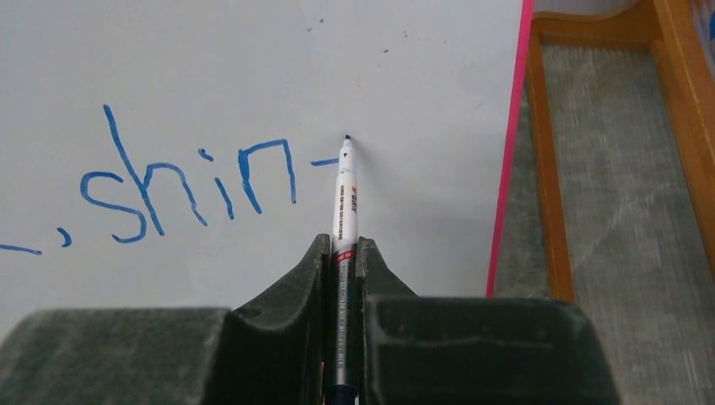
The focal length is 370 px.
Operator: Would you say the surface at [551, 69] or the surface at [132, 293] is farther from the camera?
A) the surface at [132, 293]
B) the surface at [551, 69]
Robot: B) the surface at [551, 69]
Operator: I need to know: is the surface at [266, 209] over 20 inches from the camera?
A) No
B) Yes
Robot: A) No
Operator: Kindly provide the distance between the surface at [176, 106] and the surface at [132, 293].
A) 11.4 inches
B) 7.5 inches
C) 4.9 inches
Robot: C) 4.9 inches
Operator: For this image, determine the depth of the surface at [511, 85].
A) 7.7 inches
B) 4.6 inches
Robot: A) 7.7 inches
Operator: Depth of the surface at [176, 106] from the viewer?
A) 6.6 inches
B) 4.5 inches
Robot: A) 6.6 inches
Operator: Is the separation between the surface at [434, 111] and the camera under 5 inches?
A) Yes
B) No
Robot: B) No
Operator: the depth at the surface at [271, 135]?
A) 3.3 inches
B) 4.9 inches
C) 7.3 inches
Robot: C) 7.3 inches
